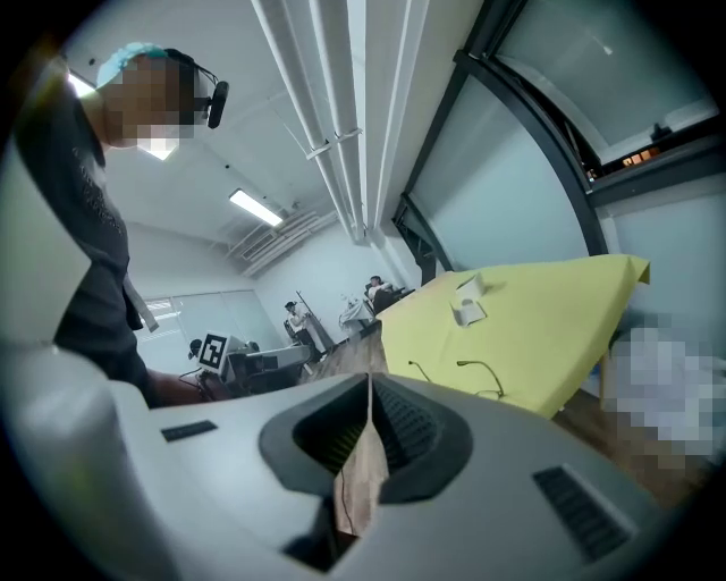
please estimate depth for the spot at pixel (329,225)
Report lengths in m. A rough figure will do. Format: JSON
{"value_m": 3.72}

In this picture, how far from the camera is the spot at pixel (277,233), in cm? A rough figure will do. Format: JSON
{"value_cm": 323}

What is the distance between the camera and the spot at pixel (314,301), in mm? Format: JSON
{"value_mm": 3709}

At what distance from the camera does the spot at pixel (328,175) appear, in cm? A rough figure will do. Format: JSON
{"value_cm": 129}

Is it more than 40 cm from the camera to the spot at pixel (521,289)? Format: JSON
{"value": true}

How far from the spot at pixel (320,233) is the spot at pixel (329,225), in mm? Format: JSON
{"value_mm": 276}

